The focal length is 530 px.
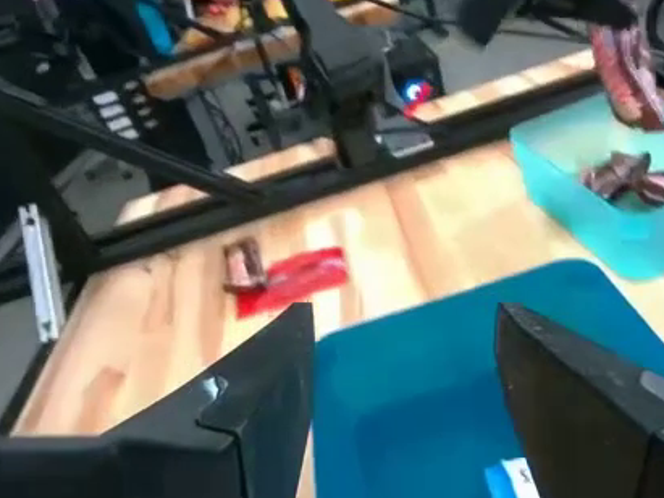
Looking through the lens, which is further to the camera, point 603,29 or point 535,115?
point 535,115

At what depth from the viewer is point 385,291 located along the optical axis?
0.454 meters

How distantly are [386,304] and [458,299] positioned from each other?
0.120m

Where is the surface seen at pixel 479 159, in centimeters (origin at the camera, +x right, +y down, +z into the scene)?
(16.9, -10.2, 59.0)

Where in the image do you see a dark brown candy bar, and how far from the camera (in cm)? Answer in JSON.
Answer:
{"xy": [629, 73], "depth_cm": 35.6}

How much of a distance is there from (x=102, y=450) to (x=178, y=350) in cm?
47.2

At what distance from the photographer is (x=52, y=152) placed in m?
0.621

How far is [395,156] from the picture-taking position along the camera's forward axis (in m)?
0.614

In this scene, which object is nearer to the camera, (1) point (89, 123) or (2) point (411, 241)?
(2) point (411, 241)

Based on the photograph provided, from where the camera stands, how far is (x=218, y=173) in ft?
2.057

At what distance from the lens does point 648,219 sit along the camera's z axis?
1.086 ft

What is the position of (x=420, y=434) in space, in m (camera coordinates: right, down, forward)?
(0.057, 0.117, 0.329)

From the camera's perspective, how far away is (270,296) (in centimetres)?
50.5

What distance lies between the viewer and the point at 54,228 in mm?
629

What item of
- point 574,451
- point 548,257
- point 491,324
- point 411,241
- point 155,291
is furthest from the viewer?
point 155,291

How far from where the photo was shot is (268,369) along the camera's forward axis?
76 mm

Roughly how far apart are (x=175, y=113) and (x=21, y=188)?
4.254ft

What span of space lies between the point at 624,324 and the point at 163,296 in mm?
447
